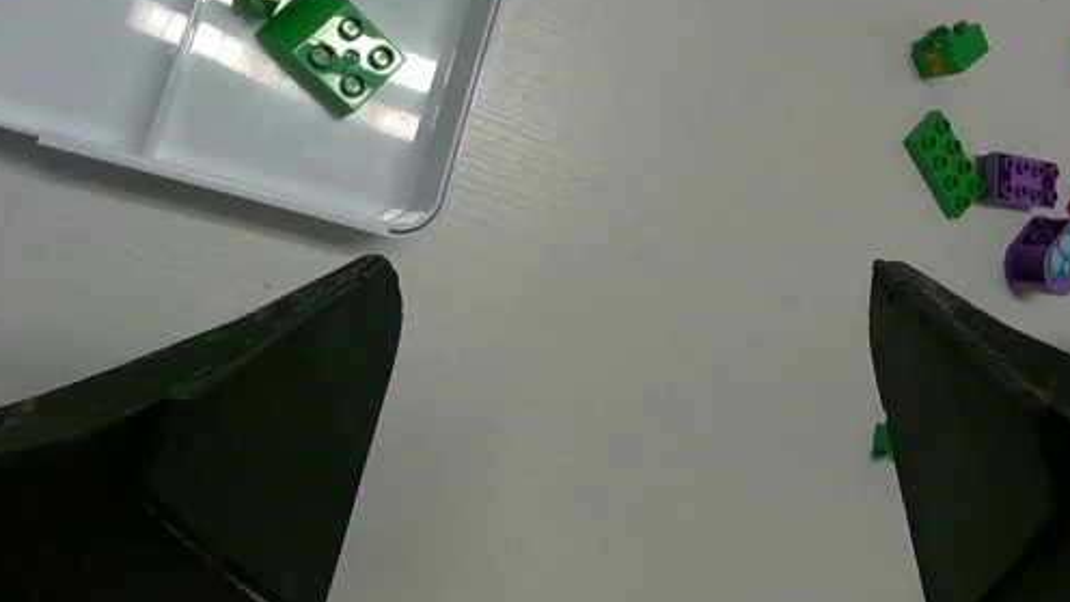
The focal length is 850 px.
1. If I push the green lego near column 320, row 35 from its left side, will it move toward the centre or away from the centre of the photo?
Toward the centre
2. After a left-right mirror of this image, would the green lego near column 320, row 35 sit in the right or left half?
Right
